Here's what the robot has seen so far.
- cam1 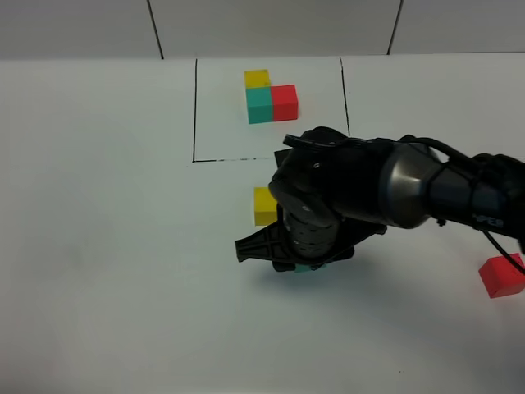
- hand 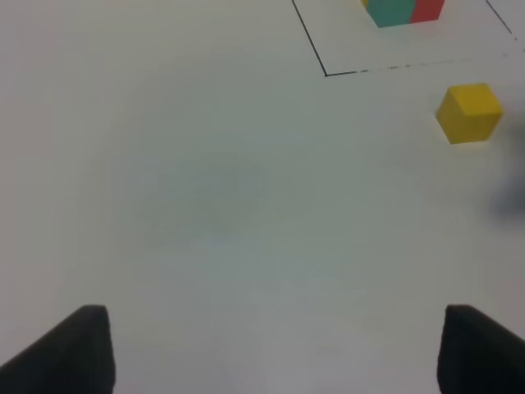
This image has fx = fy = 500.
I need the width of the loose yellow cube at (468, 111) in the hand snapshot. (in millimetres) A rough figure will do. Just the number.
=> 61
